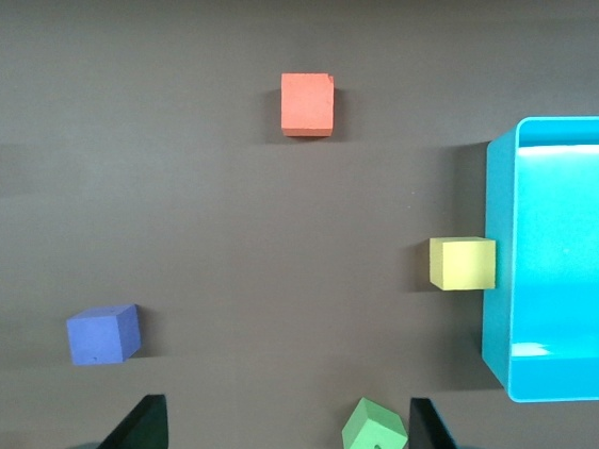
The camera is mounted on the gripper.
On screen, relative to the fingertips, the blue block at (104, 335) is higher.
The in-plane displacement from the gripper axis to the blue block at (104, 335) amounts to 9.8in to the left and 3.0in down.
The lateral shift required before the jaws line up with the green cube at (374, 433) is 3.3in to the right.
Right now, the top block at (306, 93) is 15.3in from the gripper tips.
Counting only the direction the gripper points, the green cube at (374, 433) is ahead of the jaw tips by 13.2in.
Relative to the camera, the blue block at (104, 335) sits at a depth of 19.7in.
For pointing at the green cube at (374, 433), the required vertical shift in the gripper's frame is down.
